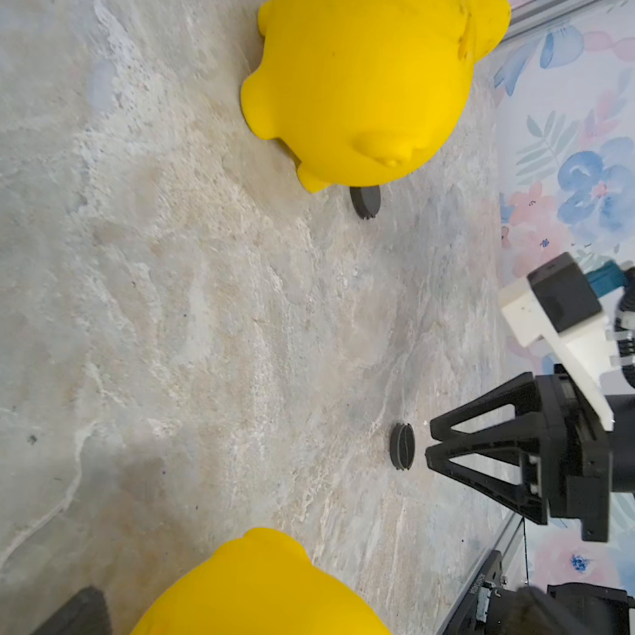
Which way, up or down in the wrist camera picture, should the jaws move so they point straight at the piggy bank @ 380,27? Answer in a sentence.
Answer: The answer is up.
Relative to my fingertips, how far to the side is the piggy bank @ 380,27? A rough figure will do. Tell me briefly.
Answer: 0.03 m to the right, approximately.
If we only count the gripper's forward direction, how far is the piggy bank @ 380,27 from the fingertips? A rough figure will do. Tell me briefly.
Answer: Roughly 0.15 m.
